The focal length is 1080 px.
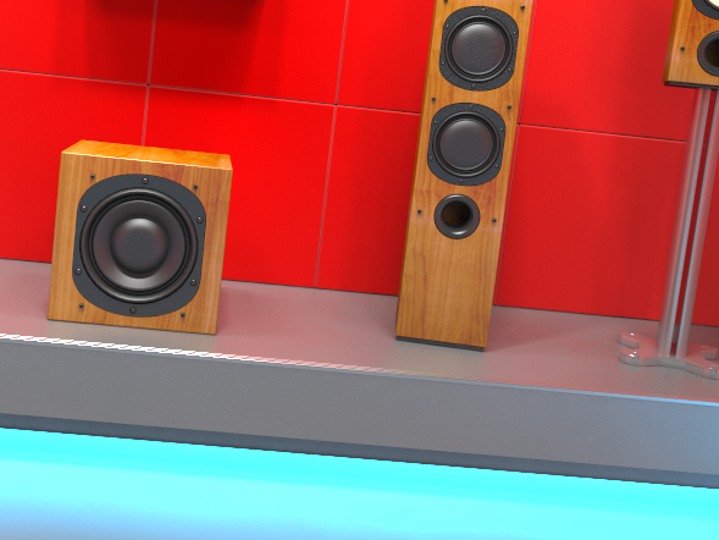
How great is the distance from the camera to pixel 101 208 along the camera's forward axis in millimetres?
2223

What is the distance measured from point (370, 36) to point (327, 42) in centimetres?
11

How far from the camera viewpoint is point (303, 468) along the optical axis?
2.32 metres

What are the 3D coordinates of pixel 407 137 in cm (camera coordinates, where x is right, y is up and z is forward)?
(13, 36, 291)

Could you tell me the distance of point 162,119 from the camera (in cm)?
281

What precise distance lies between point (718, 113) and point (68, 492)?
1612 mm

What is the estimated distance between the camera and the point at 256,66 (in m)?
2.82

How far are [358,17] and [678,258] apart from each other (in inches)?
39.6

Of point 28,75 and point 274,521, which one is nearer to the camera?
point 274,521

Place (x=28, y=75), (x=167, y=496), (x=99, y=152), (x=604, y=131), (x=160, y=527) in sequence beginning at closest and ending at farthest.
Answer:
1. (x=160, y=527)
2. (x=167, y=496)
3. (x=99, y=152)
4. (x=28, y=75)
5. (x=604, y=131)

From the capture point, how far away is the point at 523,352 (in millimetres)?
2523

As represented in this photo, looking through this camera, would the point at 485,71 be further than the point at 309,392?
Yes

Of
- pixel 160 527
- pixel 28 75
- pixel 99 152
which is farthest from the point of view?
pixel 28 75

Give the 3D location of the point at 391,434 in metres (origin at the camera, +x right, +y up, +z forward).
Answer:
(0.06, -0.33, 2.22)

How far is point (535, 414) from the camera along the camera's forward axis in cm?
225

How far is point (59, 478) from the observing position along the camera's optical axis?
6.83ft

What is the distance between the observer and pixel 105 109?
278 cm

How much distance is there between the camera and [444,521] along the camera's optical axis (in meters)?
2.15

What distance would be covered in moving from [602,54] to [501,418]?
117cm

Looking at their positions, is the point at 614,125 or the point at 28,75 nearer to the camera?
the point at 28,75

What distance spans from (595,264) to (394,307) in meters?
0.60

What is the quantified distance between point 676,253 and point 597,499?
1.94ft

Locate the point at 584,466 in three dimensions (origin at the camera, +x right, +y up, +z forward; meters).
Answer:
(0.50, -0.44, 2.51)
